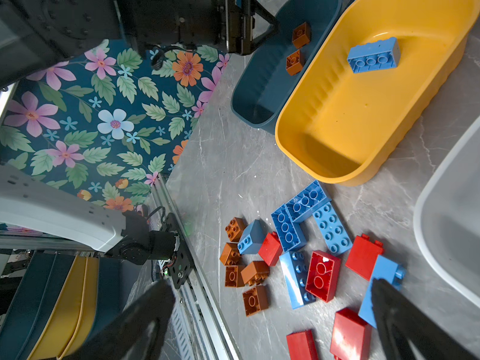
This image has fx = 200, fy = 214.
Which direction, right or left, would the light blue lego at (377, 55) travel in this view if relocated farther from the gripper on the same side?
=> Right
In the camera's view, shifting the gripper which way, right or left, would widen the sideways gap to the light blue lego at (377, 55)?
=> Left
